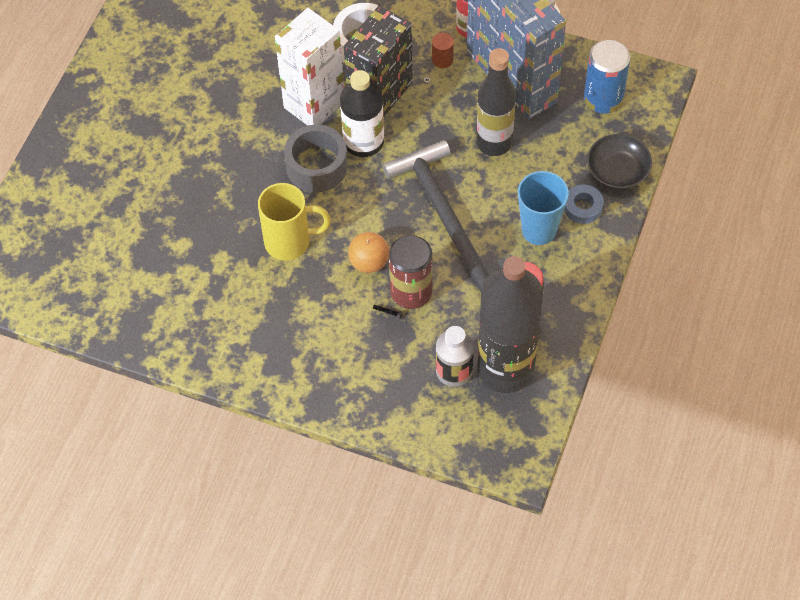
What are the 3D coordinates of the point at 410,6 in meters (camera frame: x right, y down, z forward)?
(0.018, -0.509, 2.988)

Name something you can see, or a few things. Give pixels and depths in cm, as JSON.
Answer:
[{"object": "bowl", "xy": [619, 161], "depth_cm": 282.0}, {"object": "cup", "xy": [541, 206], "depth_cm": 275.0}]

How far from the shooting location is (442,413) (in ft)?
8.558

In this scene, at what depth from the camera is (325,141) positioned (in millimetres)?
2828

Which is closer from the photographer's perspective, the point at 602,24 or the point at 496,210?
the point at 496,210

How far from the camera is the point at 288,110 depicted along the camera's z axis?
9.454 ft

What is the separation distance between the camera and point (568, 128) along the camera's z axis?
2858 millimetres

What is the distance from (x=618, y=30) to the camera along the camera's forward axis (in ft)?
13.199

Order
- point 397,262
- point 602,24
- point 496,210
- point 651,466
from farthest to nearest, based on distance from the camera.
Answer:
point 602,24
point 651,466
point 496,210
point 397,262

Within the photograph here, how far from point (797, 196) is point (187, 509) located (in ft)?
4.901

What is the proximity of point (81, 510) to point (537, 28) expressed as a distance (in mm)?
1432

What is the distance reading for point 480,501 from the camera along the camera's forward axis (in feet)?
11.336

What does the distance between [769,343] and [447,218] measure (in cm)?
113.8

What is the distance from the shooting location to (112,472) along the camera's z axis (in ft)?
11.480

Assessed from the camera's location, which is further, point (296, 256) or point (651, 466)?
point (651, 466)

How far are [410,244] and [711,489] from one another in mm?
1143

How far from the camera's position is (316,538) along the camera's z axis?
342.3 cm

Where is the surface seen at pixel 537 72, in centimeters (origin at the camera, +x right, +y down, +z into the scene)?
(22.1, -36.5, 276.1)
